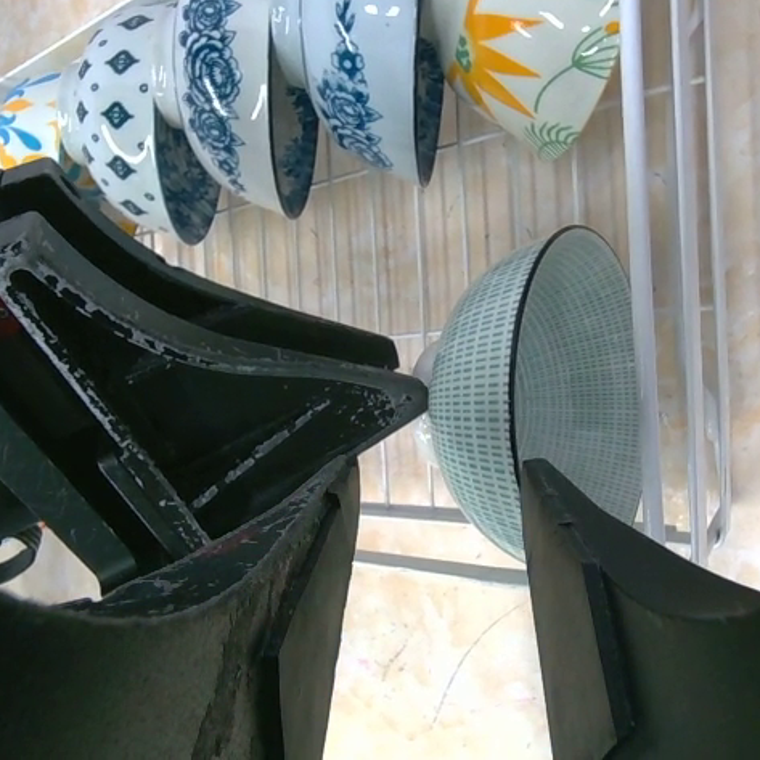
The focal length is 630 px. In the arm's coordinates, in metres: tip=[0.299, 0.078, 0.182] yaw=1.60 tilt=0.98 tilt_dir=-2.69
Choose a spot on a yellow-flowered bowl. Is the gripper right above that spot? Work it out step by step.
Yellow-flowered bowl: pixel (532, 53)
Where the gripper would land: (490, 453)
Gap right in the image ≈ 0.003 m
Gap up in the image ≈ 0.116 m
Image right, in the arm's axes = (cos(yaw), sin(yaw)) = (cos(1.60), sin(1.60)) = (-0.029, 1.000)
Image up, in the arm's axes = (-sin(yaw), cos(yaw)) = (-1.000, -0.029)
Move = gap right × image right + gap up × image up = 0.003 × (-0.029, 1.000) + 0.116 × (-1.000, -0.029) = (-0.116, 0.000) m
New position = tip + move = (0.299, 0.078) + (-0.116, 0.000) = (0.183, 0.078) m
Distance to move = √((-0.116)² + 0.000²) = 0.116 m
Lined up (within 0.02 m)? 0.116 ≥ 0.02, so no
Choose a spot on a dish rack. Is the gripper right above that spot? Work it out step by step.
Dish rack: pixel (383, 254)
Where the gripper would land: (490, 453)
Gap right in the image ≈ -0.146 m
Gap up in the image ≈ 0.090 m
Image right, in the arm's axes = (cos(yaw), sin(yaw)) = (cos(1.60), sin(1.60)) = (-0.029, 1.000)
Image up, in the arm's axes = (-sin(yaw), cos(yaw)) = (-1.000, -0.029)
Move = gap right × image right + gap up × image up = -0.146 × (-0.029, 1.000) + 0.090 × (-1.000, -0.029) = (-0.086, -0.149) m
New position = tip + move = (0.299, 0.078) + (-0.086, -0.149) = (0.213, -0.071) m
Distance to move = √((-0.086)² + (-0.149)²) = 0.172 m
Lined up (within 0.02 m)? 0.172 ≥ 0.02, so no
